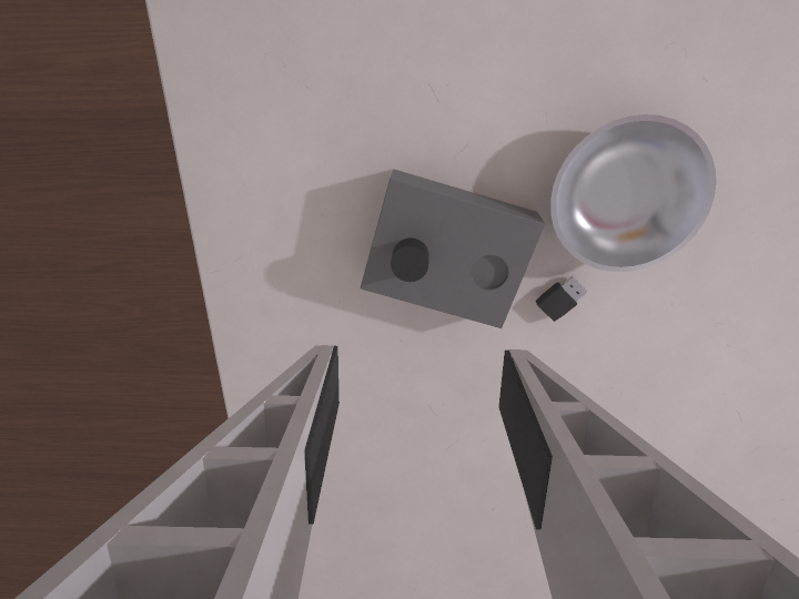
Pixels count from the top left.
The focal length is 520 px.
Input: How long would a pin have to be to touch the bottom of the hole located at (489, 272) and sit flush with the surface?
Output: 0.4cm
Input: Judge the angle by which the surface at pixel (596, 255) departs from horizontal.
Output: 60 degrees
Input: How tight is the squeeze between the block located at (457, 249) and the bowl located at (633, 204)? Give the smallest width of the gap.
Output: 0.4cm
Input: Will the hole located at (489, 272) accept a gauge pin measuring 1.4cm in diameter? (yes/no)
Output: yes
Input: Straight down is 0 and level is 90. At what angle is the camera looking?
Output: 25 degrees
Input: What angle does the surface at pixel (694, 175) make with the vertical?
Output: 35 degrees
